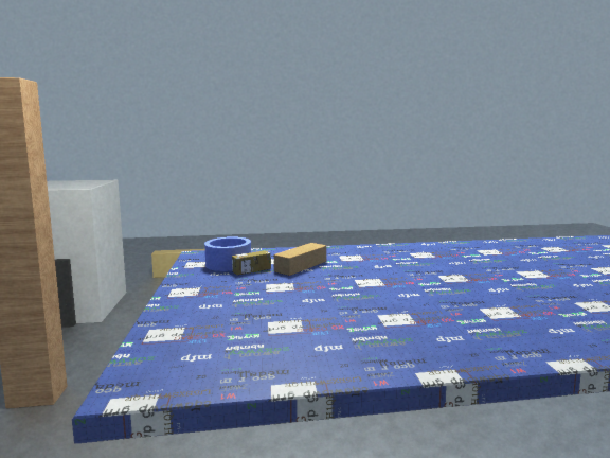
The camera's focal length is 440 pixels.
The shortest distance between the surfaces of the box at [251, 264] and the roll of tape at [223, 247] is 0.8 cm.
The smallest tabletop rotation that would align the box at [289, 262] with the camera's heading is 39 deg.
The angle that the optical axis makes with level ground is 12 deg.
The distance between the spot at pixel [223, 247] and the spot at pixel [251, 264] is 6.6 cm.
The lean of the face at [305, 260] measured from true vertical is 0 deg.
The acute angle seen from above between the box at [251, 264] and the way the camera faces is 59 deg.
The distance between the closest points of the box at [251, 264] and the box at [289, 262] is 1.7 cm.
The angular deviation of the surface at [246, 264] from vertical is 0 deg.
